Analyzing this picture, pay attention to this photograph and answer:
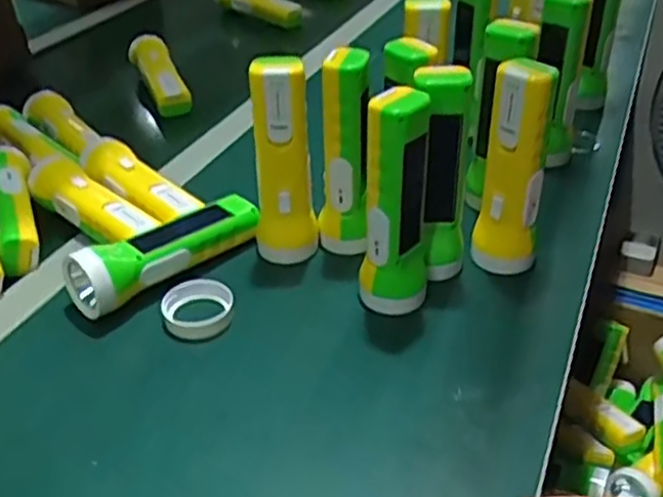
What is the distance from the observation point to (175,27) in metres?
1.43

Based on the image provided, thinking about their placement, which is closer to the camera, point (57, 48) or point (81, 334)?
point (81, 334)

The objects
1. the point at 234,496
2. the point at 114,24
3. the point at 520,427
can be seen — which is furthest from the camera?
the point at 114,24

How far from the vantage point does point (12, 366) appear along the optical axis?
51.9 centimetres

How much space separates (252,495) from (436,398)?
0.14 m

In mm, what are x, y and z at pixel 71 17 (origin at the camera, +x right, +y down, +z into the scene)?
(-475, -421, 1327)

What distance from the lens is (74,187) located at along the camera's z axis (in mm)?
660

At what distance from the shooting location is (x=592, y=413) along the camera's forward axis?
880mm

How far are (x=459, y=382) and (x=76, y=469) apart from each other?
10.04 inches

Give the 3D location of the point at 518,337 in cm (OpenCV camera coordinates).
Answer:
(13.8, 6.6, 54.1)

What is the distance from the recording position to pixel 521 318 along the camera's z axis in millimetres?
563

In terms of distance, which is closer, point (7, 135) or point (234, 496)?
point (234, 496)

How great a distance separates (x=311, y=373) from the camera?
0.50m

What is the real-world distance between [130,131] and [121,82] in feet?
0.43

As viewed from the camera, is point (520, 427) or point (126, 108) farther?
point (126, 108)

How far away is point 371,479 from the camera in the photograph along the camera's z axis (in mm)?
434

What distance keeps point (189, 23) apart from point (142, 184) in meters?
0.83

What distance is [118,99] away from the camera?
5.108 feet

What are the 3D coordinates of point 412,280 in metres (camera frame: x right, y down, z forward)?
(0.061, 0.024, 0.549)

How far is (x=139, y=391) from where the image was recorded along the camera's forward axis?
0.49m

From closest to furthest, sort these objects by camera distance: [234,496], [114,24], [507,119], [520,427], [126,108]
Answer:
[234,496]
[520,427]
[507,119]
[114,24]
[126,108]

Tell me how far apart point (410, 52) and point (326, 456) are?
0.31m

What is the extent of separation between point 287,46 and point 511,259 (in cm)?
74.0
